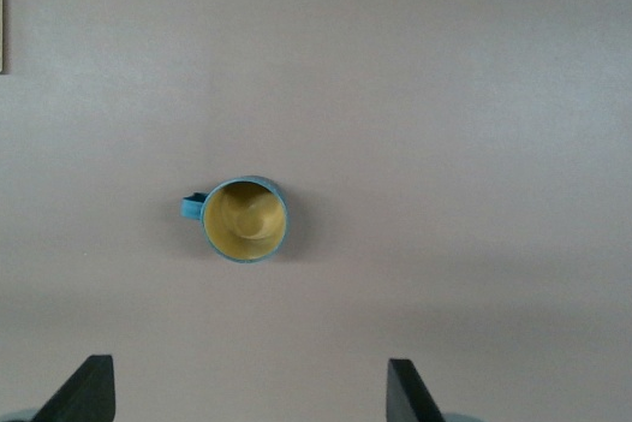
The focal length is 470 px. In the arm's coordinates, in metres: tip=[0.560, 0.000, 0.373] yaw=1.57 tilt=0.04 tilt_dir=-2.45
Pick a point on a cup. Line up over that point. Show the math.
Cup: pixel (240, 215)
Where the gripper would land: (280, 226)
Gap right in the picture ≈ -0.047 m
Gap up in the picture ≈ 0.007 m
Picture right, in the arm's axes = (cos(yaw), sin(yaw)) = (cos(1.57), sin(1.57)) = (0.001, 1.000)
Picture up, in the arm's axes = (-sin(yaw), cos(yaw)) = (-1.000, 0.001)
Move = gap right × picture right + gap up × picture up = -0.047 × (0.001, 1.000) + 0.007 × (-1.000, 0.001) = (-0.007, -0.047) m
Goal = tip + move = (0.560, 0.000) + (-0.007, -0.047) = (0.553, -0.047) m
Distance to move = √((-0.007)² + (-0.047)²) = 0.048 m
Lined up to begin with (within 0.02 m)? 0.048 ≥ 0.02, so no
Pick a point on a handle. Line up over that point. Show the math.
Handle: pixel (192, 203)
Where the gripper would land: (280, 226)
Gap right in the picture ≈ -0.086 m
Gap up in the picture ≈ 0.029 m
Picture right, in the arm's axes = (cos(yaw), sin(yaw)) = (cos(1.57), sin(1.57)) = (0.001, 1.000)
Picture up, in the arm's axes = (-sin(yaw), cos(yaw)) = (-1.000, 0.001)
Move = gap right × picture right + gap up × picture up = -0.086 × (0.001, 1.000) + 0.029 × (-1.000, 0.001) = (-0.029, -0.086) m
Goal = tip + move = (0.560, 0.000) + (-0.029, -0.086) = (0.531, -0.086) m
Distance to move = √((-0.029)² + (-0.086)²) = 0.091 m
Lined up to begin with (within 0.02 m)? 0.091 ≥ 0.02, so no
